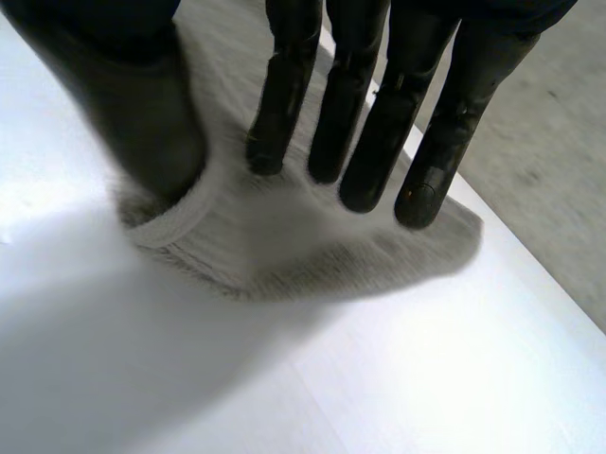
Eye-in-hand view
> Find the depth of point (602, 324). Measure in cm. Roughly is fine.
Approximately 53 cm.
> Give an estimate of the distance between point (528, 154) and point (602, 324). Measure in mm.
Straight line: 267 mm.
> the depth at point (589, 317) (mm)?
539 mm from the camera.
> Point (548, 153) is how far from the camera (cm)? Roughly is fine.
The depth is 54 cm.
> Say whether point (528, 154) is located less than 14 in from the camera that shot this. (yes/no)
no
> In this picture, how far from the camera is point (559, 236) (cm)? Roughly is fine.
Around 55 cm.
